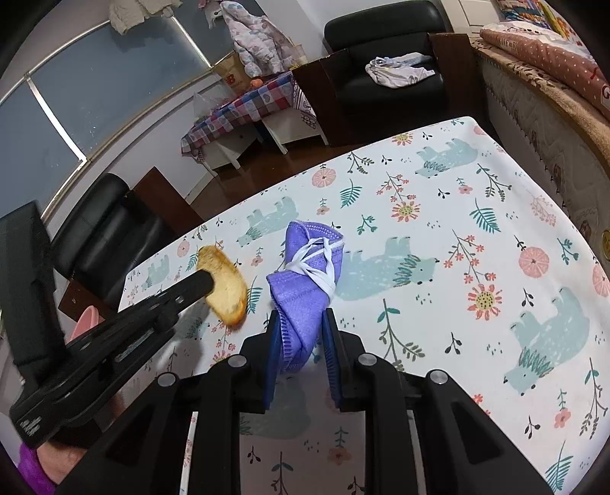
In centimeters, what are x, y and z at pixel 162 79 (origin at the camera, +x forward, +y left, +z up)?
(135.2, 126.0, 160.3)

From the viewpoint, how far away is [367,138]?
3.608 ft

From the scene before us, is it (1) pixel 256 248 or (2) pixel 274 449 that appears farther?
(1) pixel 256 248

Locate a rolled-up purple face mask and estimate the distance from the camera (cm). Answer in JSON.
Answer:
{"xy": [305, 274], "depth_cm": 12.6}

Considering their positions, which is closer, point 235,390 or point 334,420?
point 235,390

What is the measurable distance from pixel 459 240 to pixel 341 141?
1.282 metres

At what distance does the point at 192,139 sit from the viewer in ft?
5.394

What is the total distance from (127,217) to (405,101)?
169.9 centimetres

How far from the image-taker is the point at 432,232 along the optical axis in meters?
0.131

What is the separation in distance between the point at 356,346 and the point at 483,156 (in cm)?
18.2

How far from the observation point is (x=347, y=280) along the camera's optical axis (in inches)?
5.58

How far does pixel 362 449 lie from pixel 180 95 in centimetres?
243.9

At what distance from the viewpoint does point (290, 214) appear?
0.204 m

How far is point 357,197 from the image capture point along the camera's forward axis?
0.181 m

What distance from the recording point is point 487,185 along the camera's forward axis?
12.6 centimetres

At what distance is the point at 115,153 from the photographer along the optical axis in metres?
1.220

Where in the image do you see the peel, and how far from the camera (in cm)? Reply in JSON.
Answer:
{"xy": [225, 286], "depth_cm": 16.6}

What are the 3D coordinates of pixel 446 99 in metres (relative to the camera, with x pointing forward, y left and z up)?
(0.686, -0.608, 0.676)

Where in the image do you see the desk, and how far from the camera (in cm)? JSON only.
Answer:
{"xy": [477, 213], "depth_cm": 12.1}

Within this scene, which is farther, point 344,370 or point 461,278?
point 461,278
